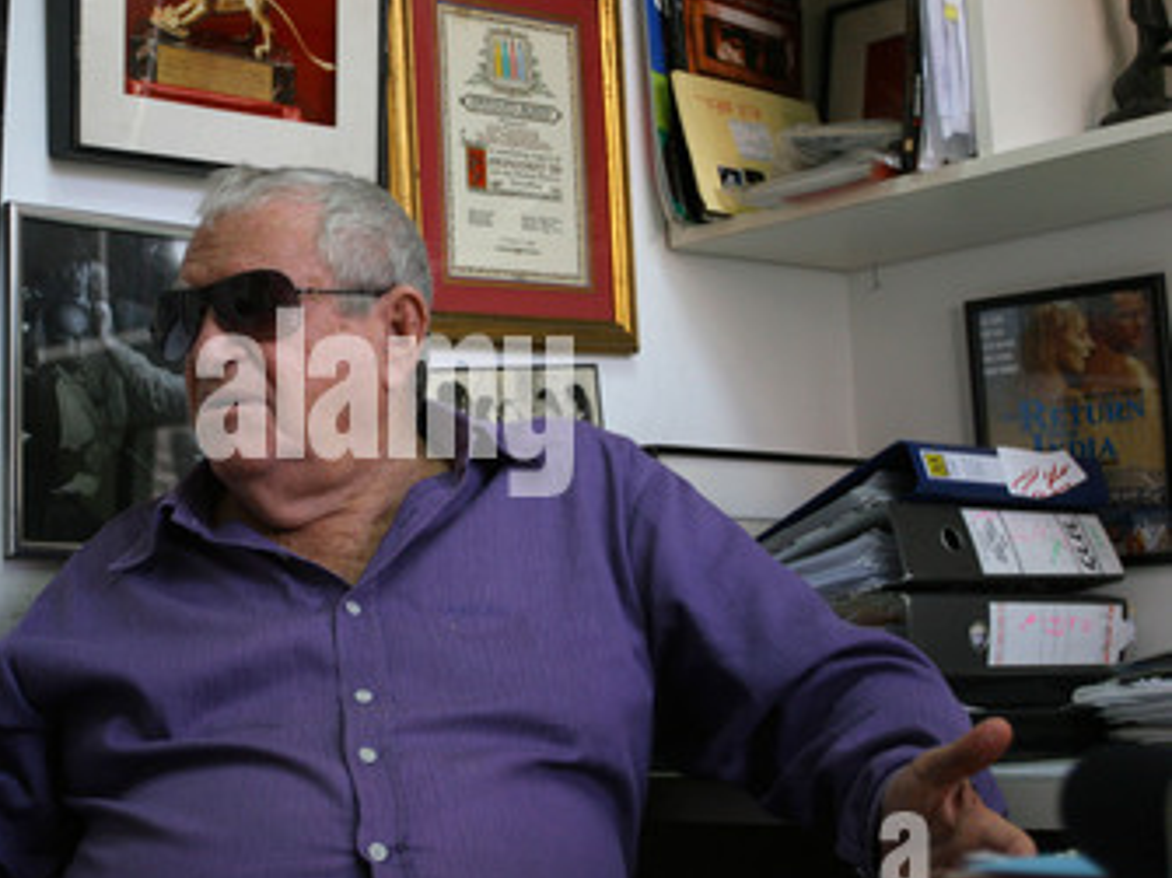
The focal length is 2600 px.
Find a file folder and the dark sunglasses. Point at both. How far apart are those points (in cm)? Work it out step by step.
File folder: pixel (939, 487), depth ≈ 218.0 cm
Dark sunglasses: pixel (232, 309), depth ≈ 199.7 cm
Gap in the image plane ≈ 59.8 cm
Depth gap = 218.0 − 199.7 = 18.3 cm
Distance = √(gap in the image plane² + depth gap²) = √(59.8² + 18.3²) = 62.5 cm
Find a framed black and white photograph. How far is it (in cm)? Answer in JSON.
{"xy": [89, 376], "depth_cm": 213.7}
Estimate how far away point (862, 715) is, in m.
1.810
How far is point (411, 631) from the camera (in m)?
1.897
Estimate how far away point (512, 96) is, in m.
2.427
